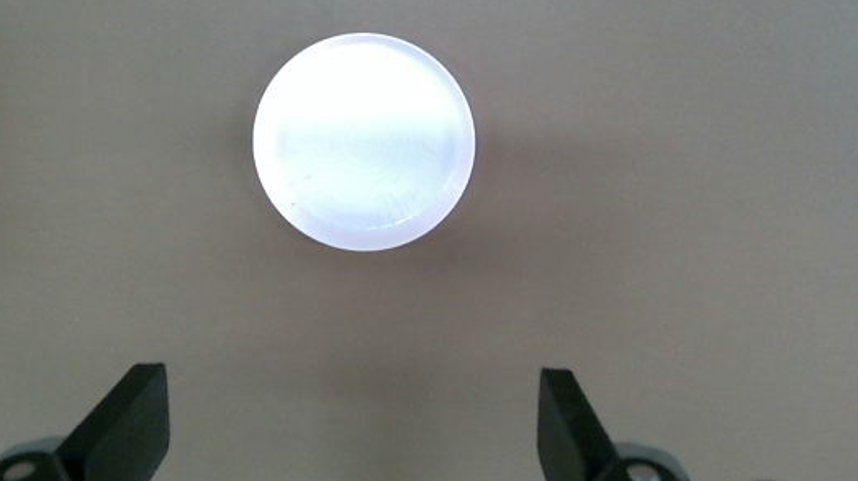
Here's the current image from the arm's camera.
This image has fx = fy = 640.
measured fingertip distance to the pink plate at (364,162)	38.8 cm
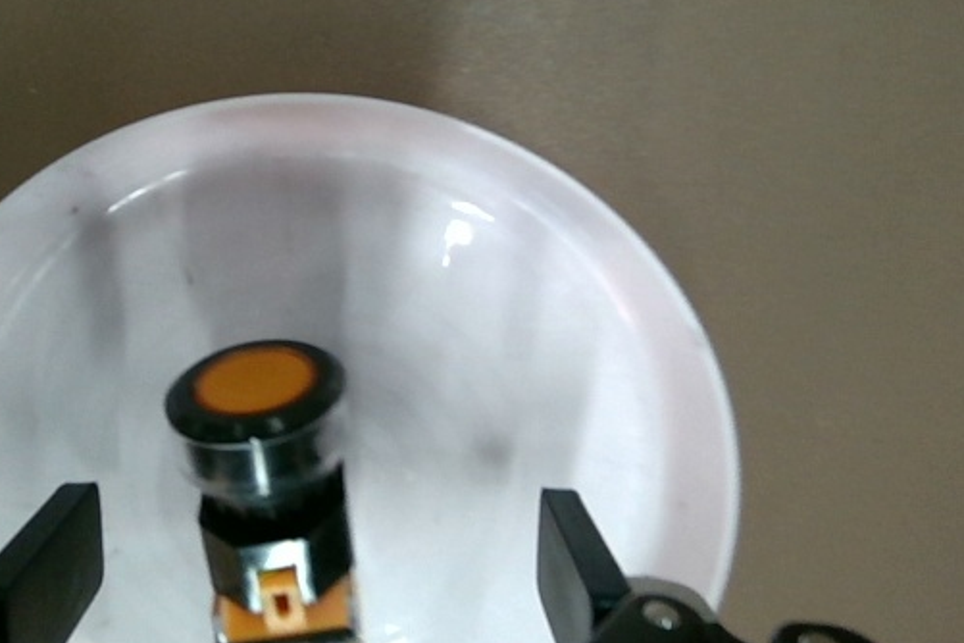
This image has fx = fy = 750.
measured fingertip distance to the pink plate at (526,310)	6.2 cm
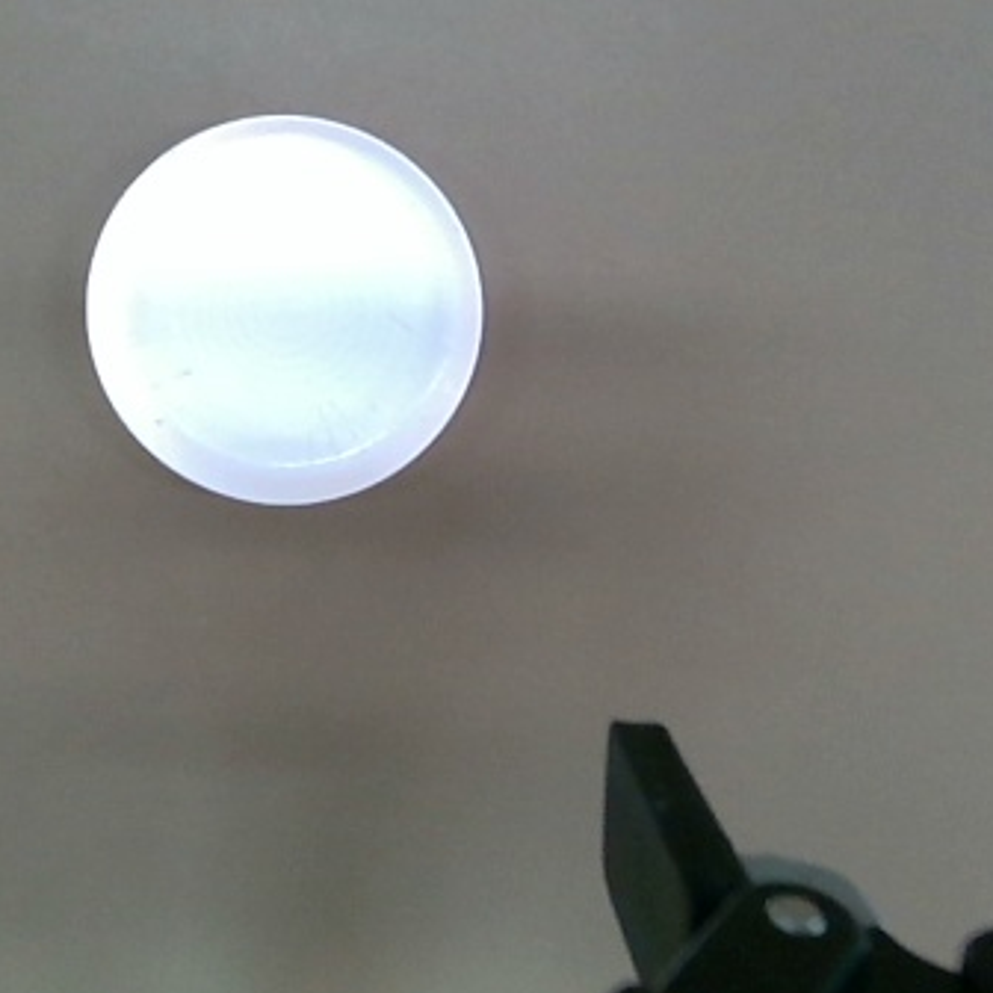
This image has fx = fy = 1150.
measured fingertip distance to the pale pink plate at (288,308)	39.4 cm
